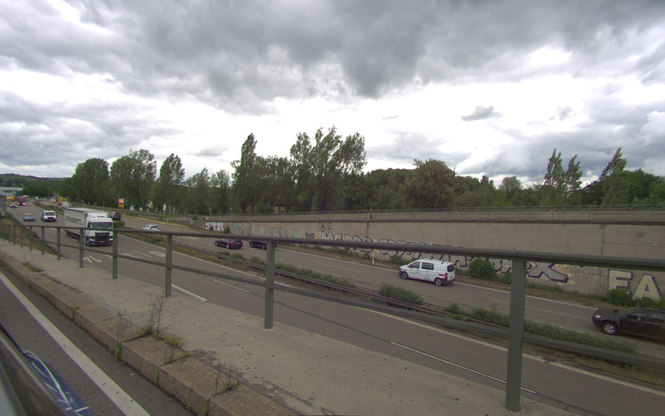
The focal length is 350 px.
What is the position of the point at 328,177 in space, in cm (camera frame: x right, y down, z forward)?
(13, -496, 6048)

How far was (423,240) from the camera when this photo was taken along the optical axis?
36117 millimetres

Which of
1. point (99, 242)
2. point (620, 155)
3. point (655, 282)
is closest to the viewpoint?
point (655, 282)

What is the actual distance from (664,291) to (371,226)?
2495cm

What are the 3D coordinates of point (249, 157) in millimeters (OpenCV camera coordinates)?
(-16271, -10018, 72374)

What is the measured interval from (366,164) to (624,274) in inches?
1912

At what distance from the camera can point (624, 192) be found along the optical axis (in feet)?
111

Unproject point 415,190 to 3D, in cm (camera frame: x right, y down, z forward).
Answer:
(1159, -210, 4545)

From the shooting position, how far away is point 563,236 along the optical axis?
28.0 metres

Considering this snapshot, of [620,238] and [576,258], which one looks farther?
[576,258]

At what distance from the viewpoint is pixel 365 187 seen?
54.3 metres

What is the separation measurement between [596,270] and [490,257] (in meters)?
7.69

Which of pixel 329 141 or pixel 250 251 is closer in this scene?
pixel 250 251

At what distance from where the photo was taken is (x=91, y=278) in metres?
7.14

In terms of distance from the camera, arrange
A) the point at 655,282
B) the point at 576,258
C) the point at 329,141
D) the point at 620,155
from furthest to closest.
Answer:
1. the point at 329,141
2. the point at 620,155
3. the point at 576,258
4. the point at 655,282

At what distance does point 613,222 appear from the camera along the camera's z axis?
2588 centimetres

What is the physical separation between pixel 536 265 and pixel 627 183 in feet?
48.2

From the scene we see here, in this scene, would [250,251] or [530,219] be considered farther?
[250,251]

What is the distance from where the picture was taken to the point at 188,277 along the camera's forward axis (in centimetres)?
2860

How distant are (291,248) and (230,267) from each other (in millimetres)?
15785

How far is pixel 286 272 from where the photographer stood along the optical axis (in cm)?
2837

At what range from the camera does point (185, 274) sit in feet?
97.8

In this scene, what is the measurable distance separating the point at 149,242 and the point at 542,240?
4646 centimetres
